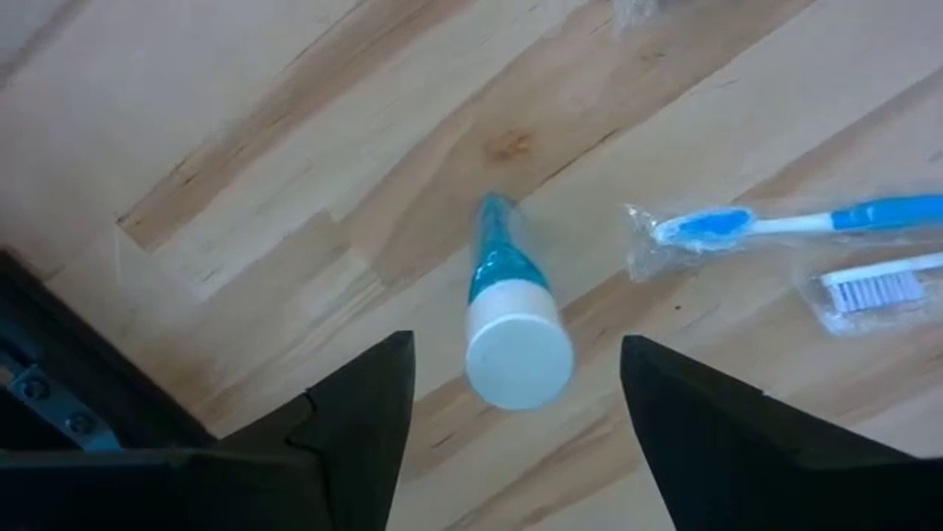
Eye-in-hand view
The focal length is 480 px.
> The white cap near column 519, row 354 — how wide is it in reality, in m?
0.021 meters
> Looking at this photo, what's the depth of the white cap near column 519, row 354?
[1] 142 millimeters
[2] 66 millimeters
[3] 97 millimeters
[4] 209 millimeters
3
